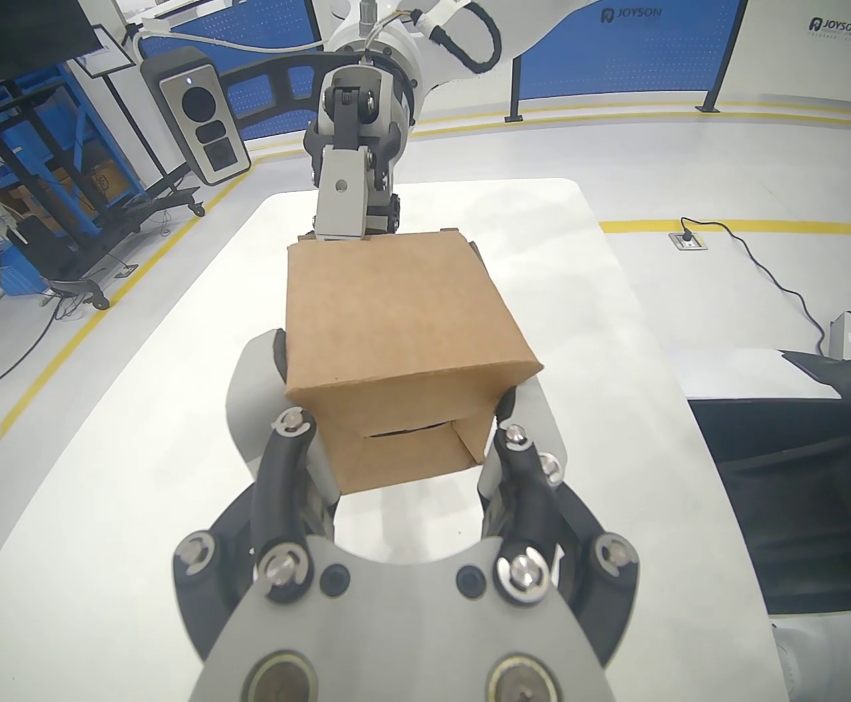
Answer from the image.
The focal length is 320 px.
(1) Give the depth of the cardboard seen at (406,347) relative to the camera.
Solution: Looking through the camera, the cardboard seen at (406,347) is about 3.9 inches away.
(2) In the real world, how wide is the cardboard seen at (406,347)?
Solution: To grasp the cardboard seen at (406,347), the gripper must open about 2.9 inches.
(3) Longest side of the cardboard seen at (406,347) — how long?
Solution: Along its longest axis, the cardboard seen at (406,347) measures 4.5 inches.
